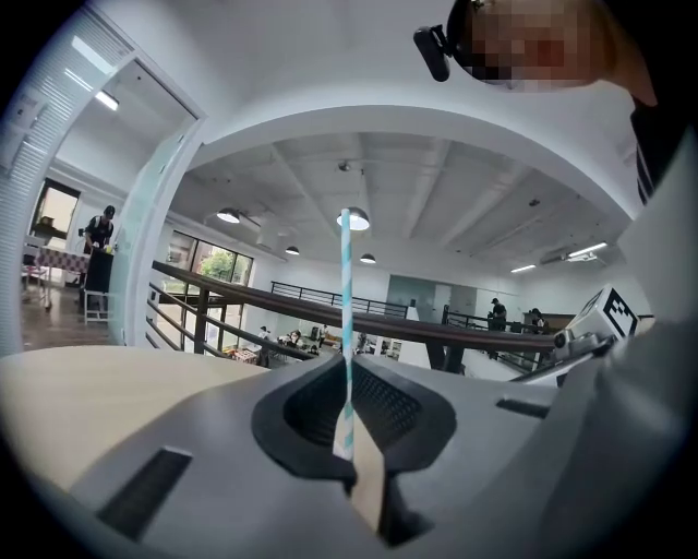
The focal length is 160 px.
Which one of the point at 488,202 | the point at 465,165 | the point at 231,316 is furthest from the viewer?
the point at 231,316

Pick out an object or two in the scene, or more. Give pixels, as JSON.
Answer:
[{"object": "straw", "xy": [345, 317]}]

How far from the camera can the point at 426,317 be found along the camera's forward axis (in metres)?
6.03

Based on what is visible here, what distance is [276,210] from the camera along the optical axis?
4649mm

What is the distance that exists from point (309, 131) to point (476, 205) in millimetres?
4211

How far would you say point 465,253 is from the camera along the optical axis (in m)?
5.77

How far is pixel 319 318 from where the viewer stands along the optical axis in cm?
66.4

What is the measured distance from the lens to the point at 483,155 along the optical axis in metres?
2.01

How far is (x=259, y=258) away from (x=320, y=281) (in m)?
2.62

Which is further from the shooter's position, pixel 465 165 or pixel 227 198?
pixel 227 198

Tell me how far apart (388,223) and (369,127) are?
14.880ft

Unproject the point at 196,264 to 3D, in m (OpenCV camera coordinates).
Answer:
(-4.415, -0.369, 3.784)

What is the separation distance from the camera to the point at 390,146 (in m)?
2.40

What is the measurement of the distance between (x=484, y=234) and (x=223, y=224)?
7718mm

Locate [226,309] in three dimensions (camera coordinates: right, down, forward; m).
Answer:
(-4.378, 1.150, 5.053)

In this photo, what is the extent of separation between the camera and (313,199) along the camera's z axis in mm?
4111

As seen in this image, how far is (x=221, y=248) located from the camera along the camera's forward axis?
452.1 cm

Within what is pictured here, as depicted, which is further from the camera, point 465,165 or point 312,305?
point 465,165
